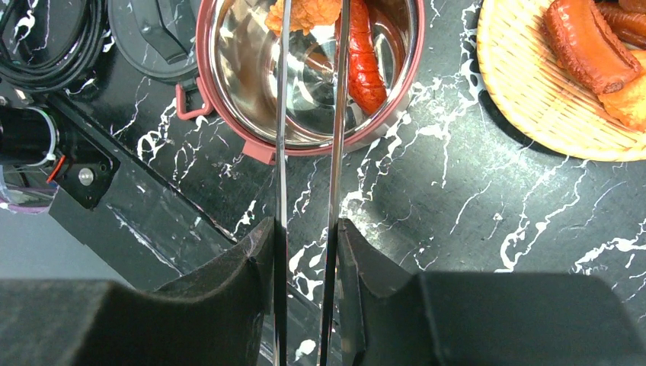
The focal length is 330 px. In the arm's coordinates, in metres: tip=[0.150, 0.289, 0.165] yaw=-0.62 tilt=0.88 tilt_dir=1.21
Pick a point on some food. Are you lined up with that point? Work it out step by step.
Food: pixel (599, 62)
Going straight down, the gripper lands at: (362, 200)
Error right in the image ≈ 0.158 m
Error up in the image ≈ 0.092 m
Image right, in the arm's axes = (cos(yaw), sin(yaw)) = (cos(-0.62), sin(-0.62)) = (0.814, -0.581)
Image up, in the arm's axes = (-sin(yaw), cos(yaw)) = (0.581, 0.814)
Move = error right × image right + error up × image up = 0.158 × (0.814, -0.581) + 0.092 × (0.581, 0.814) = (0.182, -0.017) m
Target = tip + move = (0.150, 0.289) + (0.182, -0.017) = (0.332, 0.272) m
Length of the move = √(0.182² + (-0.017)²) = 0.183 m
Lined up (within 0.02 m)? 0.183 ≥ 0.02, so no
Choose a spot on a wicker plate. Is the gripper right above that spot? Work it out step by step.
Wicker plate: pixel (548, 106)
Going straight down, the gripper lands at: (362, 200)
Error right in the image ≈ 0.139 m
Error up in the image ≈ 0.071 m
Image right, in the arm's axes = (cos(yaw), sin(yaw)) = (cos(-0.62), sin(-0.62)) = (0.814, -0.581)
Image up, in the arm's axes = (-sin(yaw), cos(yaw)) = (0.581, 0.814)
Move = error right × image right + error up × image up = 0.139 × (0.814, -0.581) + 0.071 × (0.581, 0.814) = (0.154, -0.023) m
Target = tip + move = (0.150, 0.289) + (0.154, -0.023) = (0.304, 0.266) m
Length of the move = √(0.154² + (-0.023)²) = 0.156 m
Lined up (within 0.02 m)? 0.156 ≥ 0.02, so no
